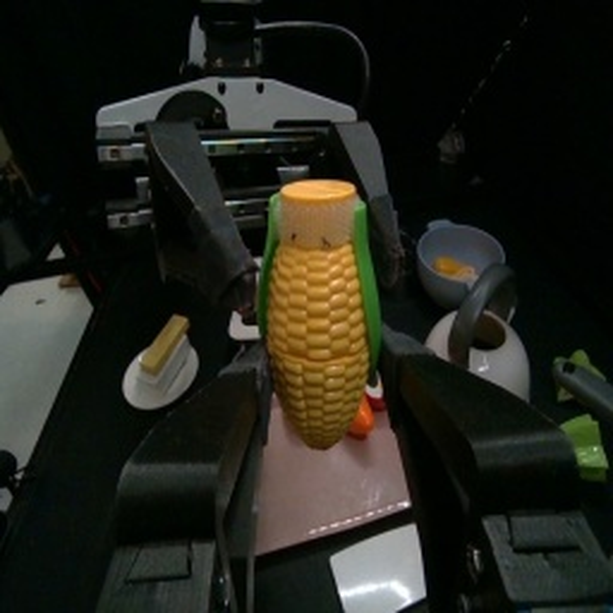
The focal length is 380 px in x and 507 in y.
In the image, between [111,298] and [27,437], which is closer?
[111,298]

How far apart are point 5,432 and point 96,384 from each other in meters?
1.037

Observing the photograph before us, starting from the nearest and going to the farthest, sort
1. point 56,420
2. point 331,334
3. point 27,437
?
point 331,334
point 56,420
point 27,437

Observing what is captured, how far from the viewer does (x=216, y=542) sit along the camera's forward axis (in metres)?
0.073

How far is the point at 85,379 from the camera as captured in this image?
52.3 cm

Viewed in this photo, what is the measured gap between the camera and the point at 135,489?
72 millimetres

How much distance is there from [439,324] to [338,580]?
9.57 inches

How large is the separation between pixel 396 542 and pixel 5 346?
5.794 ft

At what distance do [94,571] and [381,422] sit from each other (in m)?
0.310

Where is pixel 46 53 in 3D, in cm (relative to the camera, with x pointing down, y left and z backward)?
(-32.8, 45.6, -64.9)

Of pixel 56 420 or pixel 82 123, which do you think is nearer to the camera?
pixel 56 420

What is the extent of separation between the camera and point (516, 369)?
39.5 centimetres

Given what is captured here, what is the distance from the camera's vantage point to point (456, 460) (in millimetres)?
82

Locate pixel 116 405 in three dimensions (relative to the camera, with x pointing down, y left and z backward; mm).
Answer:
(99, 251, -488)

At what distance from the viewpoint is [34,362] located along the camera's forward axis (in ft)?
4.739

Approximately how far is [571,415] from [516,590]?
449 millimetres

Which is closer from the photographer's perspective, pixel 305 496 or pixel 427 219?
pixel 305 496

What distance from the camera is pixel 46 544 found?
0.374 m

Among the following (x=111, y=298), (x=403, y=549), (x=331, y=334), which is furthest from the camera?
(x=111, y=298)

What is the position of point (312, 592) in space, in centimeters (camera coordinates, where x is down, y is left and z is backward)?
(18.9, -0.3, -32.8)

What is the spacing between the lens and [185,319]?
51.8 centimetres

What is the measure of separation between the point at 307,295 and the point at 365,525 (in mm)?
300

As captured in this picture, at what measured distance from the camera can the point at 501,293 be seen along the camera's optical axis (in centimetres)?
42.4
